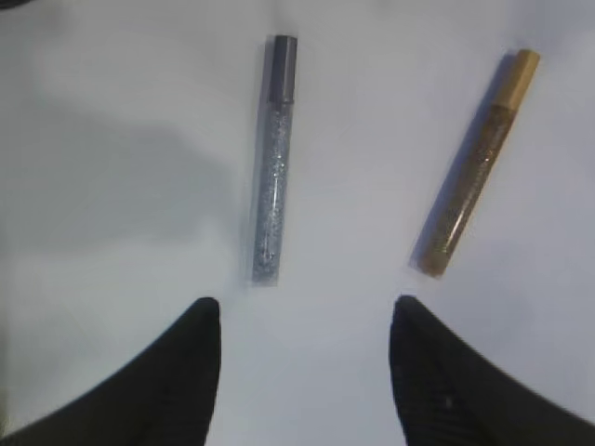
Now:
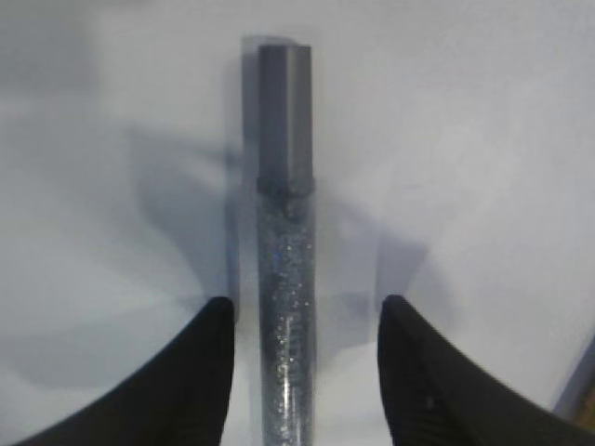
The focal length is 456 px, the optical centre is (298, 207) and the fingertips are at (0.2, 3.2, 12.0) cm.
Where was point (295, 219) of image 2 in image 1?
[283, 113]
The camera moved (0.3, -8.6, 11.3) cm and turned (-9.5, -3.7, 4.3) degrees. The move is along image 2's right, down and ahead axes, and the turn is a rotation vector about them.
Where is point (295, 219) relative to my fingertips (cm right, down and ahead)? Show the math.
Match in image 1: (283, 113)
Lens distortion: small
Without the rotation = (283, 113) rotated by (9.5, 3.7, -4.3) degrees = (302, 31)
Disparity in y = 31 − 219 = -188 px
Pixels from centre = 31 − 207 = -176 px
Depth = (focal length × move down − pixels from centre × move ahead) / disparity = (456 × (-8.6) − (-176) × 11.3) / (-188) = (-3921.6 − (-1988.8)) / (-188) = -1932.8 / (-188) = 10.3 cm
Right of the camera = (x − centre x) × depth / focal length = (295 − 298) × 10.3 / 456 = -0.1 cm
Down from the camera = (y − centre y) × depth / focal length = (219 − 207) × 10.3 / 456 = 0.3 cm
Offset = (right, down, depth) − fingertips = (-0.1, 0.3, 10.3) − (0.2, 3.2, 12.0) = (-0.3, -2.9, -1.7) cm
Between the fingers? no
